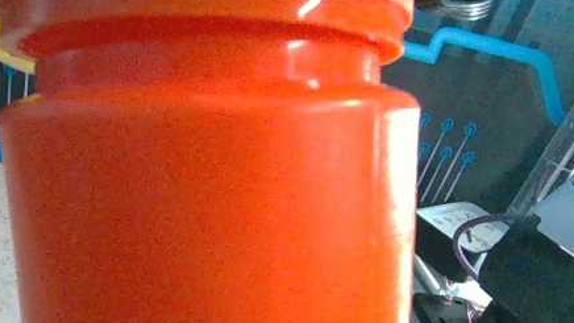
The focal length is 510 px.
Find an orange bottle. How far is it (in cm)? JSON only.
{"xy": [202, 264], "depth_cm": 5.0}
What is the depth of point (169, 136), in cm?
4.8
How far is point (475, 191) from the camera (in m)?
0.746
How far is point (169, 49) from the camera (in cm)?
5.0
